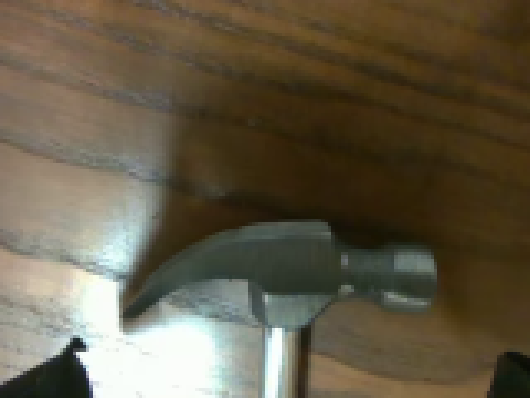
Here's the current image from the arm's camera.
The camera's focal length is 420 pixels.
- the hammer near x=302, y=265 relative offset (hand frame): 0.4 centimetres right / 2.8 centimetres up / 0.6 centimetres forward
